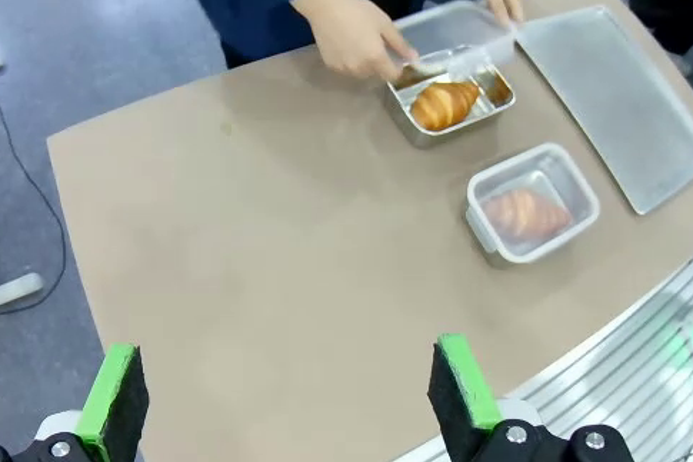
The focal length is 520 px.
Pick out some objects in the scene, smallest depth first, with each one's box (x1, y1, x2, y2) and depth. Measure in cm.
- croissant: [483, 189, 572, 242], 66.5 cm
- croissant: [412, 82, 479, 132], 71.6 cm
- plastic container with lid: [466, 143, 600, 263], 71.8 cm
- plastic container with lid: [384, 0, 516, 147], 75.3 cm
- metal tray: [383, 46, 516, 149], 75.7 cm

